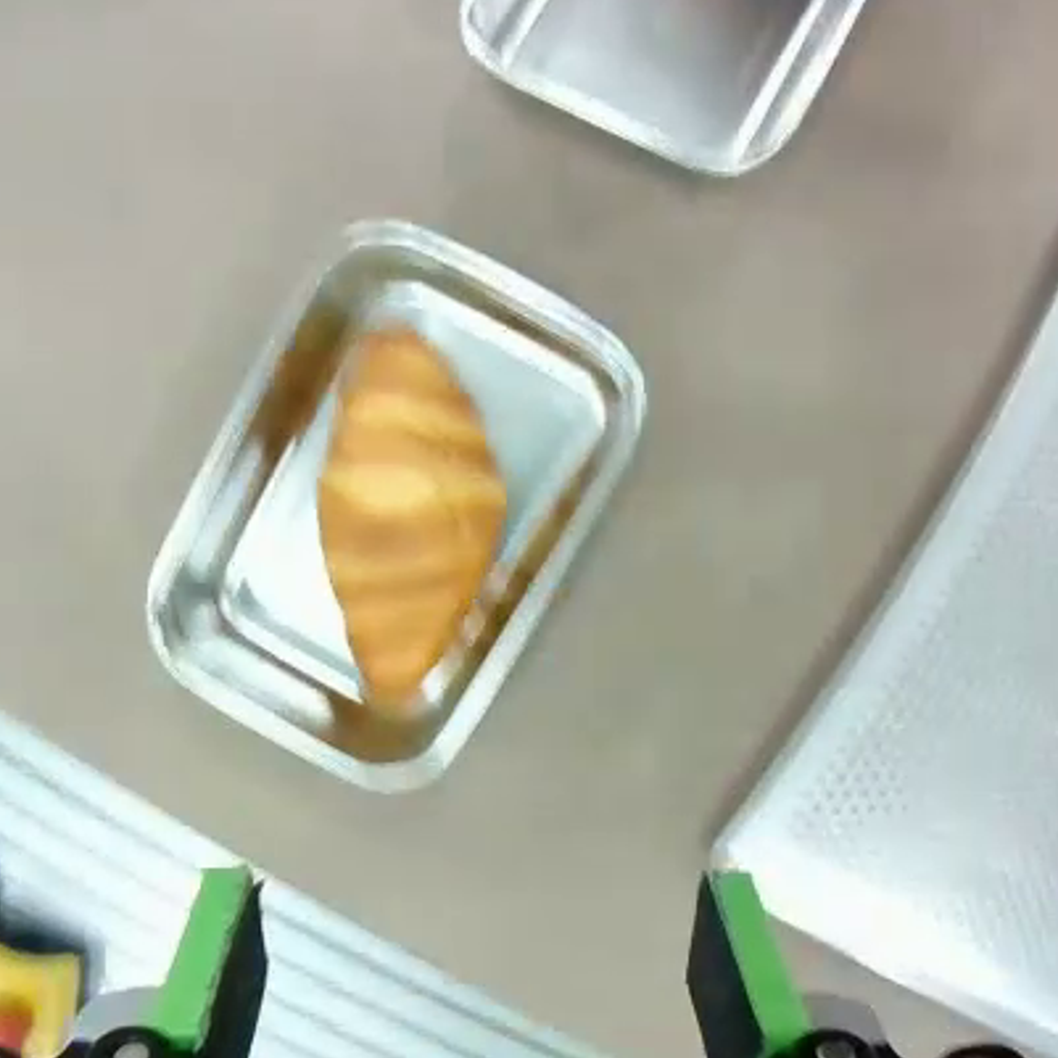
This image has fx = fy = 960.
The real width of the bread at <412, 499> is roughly 71 mm.
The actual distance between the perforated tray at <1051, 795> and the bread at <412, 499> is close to 319 mm.
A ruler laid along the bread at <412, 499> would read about 125 mm.
